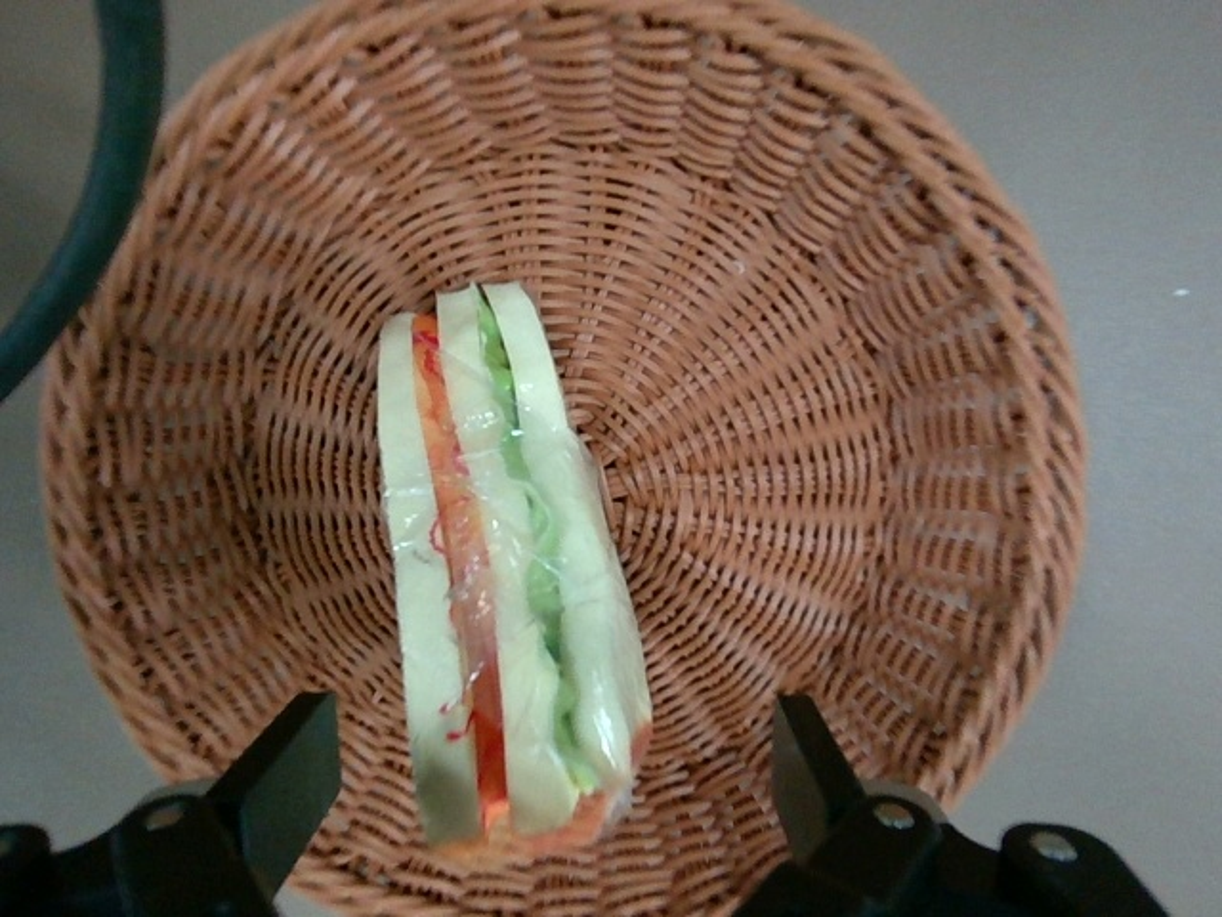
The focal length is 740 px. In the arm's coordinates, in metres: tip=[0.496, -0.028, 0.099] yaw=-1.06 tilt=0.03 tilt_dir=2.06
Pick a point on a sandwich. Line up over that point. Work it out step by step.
Sandwich: pixel (524, 660)
Spot straight below the gripper: (561, 705)
Offset right in the picture ≈ -0.008 m
Offset up in the picture ≈ 0.011 m
Picture right, in the arm's axes = (cos(yaw), sin(yaw)) = (cos(-1.06), sin(-1.06)) = (0.489, -0.872)
Picture up, in the arm's axes = (-sin(yaw), cos(yaw)) = (0.872, 0.489)
Move = offset right * picture right + offset up * picture up = -0.008 * (0.489, -0.872) + 0.011 * (0.872, 0.489) = (0.006, 0.012) m
Goal = tip + move = (0.496, -0.028) + (0.006, 0.012) = (0.502, -0.016) m
Distance to move = sqrt(0.006^2 + 0.012^2) = 0.013 m
Lined up before the move (within 0.02 m)? 0.013 < 0.02, so yes
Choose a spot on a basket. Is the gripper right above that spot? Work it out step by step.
Basket: pixel (795, 295)
Spot straight below the gripper: (561, 705)
Offset right in the picture ≈ 0.067 m
Offset up in the picture ≈ 0.093 m
Picture right, in the arm's axes = (cos(yaw), sin(yaw)) = (cos(-1.06), sin(-1.06)) = (0.489, -0.872)
Picture up, in the arm's axes = (-sin(yaw), cos(yaw)) = (0.872, 0.489)
Move = offset right * picture right + offset up * picture up = 0.067 * (0.489, -0.872) + 0.093 * (0.872, 0.489) = (0.114, -0.013) m
Goal = tip + move = (0.496, -0.028) + (0.114, -0.013) = (0.610, -0.041) m
Distance to move = sqrt(0.114^2 + (-0.013)^2) = 0.115 m
Lined up (within 0.02 m)? 0.115 >= 0.02, so no
